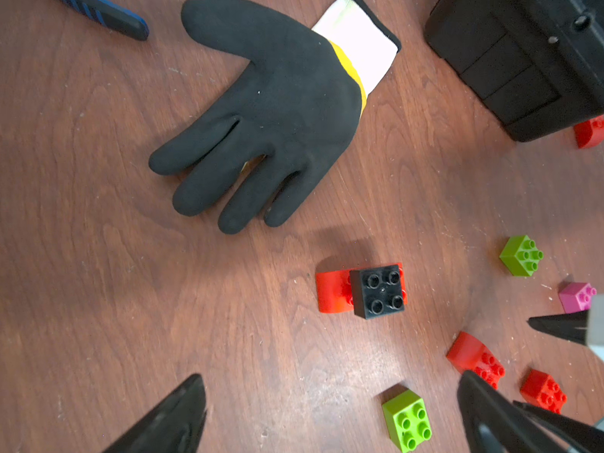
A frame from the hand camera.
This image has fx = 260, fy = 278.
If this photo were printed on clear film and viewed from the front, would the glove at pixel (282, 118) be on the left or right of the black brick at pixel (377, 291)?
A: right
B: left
B
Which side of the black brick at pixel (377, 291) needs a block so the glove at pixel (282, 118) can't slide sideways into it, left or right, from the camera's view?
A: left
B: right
A
